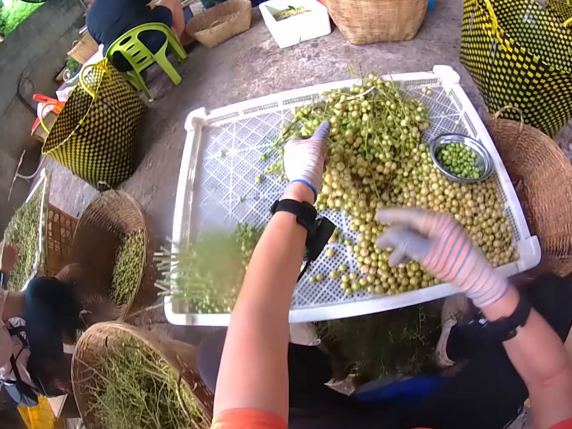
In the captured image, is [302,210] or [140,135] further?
[140,135]

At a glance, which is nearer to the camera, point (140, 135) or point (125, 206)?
point (125, 206)

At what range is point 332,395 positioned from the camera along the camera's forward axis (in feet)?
1.792

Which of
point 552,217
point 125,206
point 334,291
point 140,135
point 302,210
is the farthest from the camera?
point 140,135

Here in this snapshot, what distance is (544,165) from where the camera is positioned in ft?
2.025

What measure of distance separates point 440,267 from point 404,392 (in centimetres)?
46.8

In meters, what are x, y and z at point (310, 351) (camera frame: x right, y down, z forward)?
(0.053, 0.356, 0.620)

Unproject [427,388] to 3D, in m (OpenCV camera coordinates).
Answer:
(0.326, 0.438, 0.477)

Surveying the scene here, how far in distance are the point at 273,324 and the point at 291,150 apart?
29.7cm

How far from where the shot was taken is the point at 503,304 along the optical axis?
20.9cm

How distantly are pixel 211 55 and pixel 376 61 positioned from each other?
120.0 centimetres

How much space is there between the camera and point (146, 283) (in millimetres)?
729

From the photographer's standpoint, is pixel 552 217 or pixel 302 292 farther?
pixel 552 217

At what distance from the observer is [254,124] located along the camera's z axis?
28.82 inches

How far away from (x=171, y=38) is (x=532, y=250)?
2059 millimetres

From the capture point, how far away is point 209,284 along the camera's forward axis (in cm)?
51.1

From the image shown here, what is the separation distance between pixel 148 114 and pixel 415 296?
1.589m

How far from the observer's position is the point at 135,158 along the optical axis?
49.74 inches

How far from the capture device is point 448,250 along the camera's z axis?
0.778ft

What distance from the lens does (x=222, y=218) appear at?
2.083 ft

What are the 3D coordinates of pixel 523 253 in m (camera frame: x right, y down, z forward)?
(0.486, 0.092, 0.382)

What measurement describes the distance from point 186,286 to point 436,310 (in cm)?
67.5

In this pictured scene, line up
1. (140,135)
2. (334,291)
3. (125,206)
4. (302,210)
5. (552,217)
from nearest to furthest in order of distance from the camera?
(302,210) → (334,291) → (552,217) → (125,206) → (140,135)
